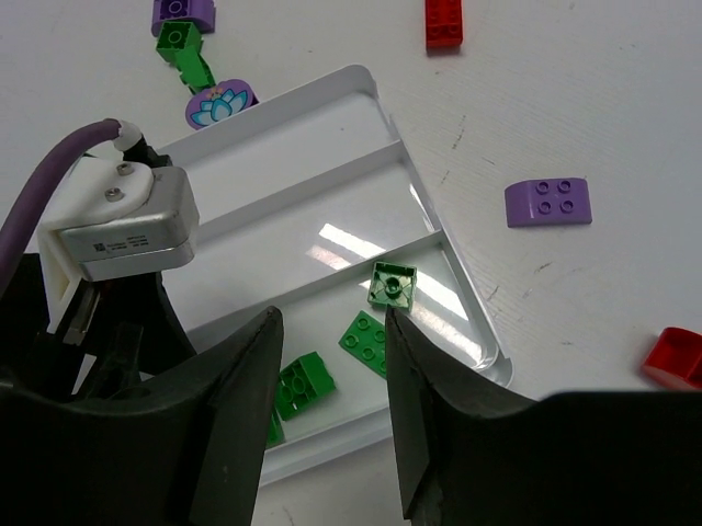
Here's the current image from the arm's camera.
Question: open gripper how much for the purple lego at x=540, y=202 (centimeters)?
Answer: around 3.3 centimeters

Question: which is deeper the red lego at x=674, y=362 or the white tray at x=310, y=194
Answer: the white tray

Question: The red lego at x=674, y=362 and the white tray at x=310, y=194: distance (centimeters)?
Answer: around 29.0 centimeters

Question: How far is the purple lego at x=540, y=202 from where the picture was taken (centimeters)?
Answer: around 32.5 centimeters

